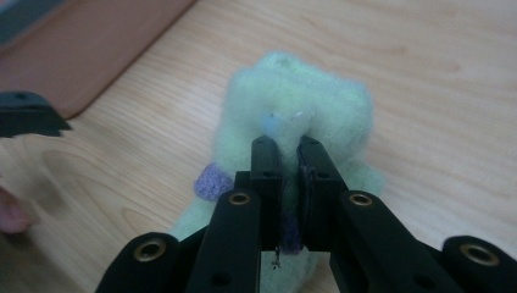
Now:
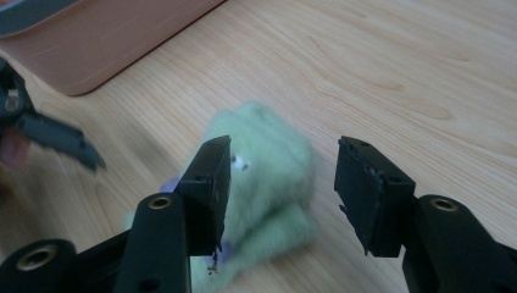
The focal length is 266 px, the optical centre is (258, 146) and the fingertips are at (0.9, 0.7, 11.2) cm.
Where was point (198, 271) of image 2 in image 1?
[266, 267]
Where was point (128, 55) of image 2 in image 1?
[117, 64]
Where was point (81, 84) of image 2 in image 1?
[71, 105]
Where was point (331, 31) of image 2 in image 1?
[320, 7]
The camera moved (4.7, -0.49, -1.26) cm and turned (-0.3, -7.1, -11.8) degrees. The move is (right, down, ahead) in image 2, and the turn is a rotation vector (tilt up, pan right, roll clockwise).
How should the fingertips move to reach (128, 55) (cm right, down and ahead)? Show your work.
In image 1: (117, 64)
Lens distortion: small
With the camera's turn undone = (117, 64) rotated by (0.3, 7.1, 11.8) degrees = (175, 44)
Disparity in x = 175 − 128 = 47 px
Pixels from centre = 175 − 258 = -83 px
Depth = (focal length × move right − pixels from centre × move ahead) ÷ disparity = (266 × 4.7 − (-83) × (-1.26)) ÷ 47 = (1250.2 − 104.58) ÷ 47 = 1145.62 ÷ 47 = 24.4 cm
Right of the camera = (x − centre x) × depth ÷ focal length = (128 − 258) × 24.4 ÷ 266 = -11.9 cm
Down from the camera = (y − centre y) × depth ÷ focal length = (55 − 146) × 24.4 ÷ 266 = -8.3 cm
From the fingertips = (right, down, depth) − fingertips = (-11.9, -8.3, 24.4) − (0.9, 0.7, 11.2) = (-12.8, -9.0, 13.2) cm
Would closing now pinch that exact spot? no
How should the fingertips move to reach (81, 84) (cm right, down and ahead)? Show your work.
In image 1: (71, 105)
Lens distortion: small
With the camera's turn undone = (71, 105) rotated by (0.3, 7.1, 11.8) degrees = (127, 75)
Disparity in x = 127 − 81 = 46 px
Pixels from centre = 127 − 258 = -131 px
Depth = (focal length × move right − pixels from centre × move ahead) ÷ disparity = (266 × 4.7 − (-131) × (-1.26)) ÷ 46 = (1250.2 − 165.06) ÷ 46 = 1085.14 ÷ 46 = 23.6 cm
Right of the camera ≈ -15.9 cm
Down from the camera ≈ -5.5 cm
From the fingertips = (right, down, depth) − fingertips = (-15.9, -5.5, 23.6) − (0.9, 0.7, 11.2) = (-16.8, -6.2, 12.4) cm
Would closing now pinch that exact spot? no
